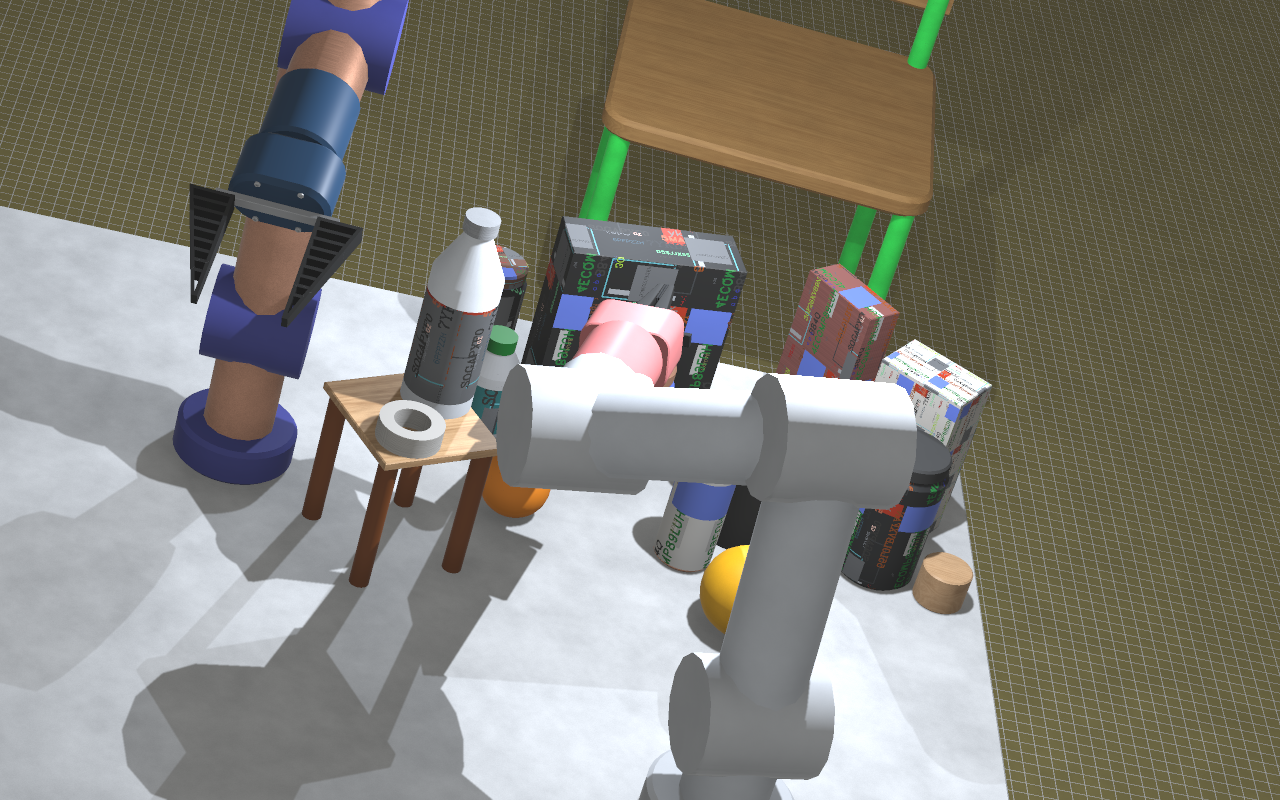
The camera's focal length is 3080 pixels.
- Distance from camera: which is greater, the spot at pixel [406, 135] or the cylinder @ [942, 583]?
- the spot at pixel [406, 135]
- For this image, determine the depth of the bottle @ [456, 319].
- approximately 2.55 meters
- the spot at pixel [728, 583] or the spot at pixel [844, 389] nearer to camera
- the spot at pixel [844, 389]
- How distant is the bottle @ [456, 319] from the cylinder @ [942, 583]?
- approximately 0.53 meters
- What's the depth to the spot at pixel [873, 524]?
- approximately 2.76 meters
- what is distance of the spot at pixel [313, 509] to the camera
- approximately 2.67 meters
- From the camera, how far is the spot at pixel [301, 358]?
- approximately 2.62 meters
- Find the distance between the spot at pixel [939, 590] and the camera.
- approximately 2.79 meters
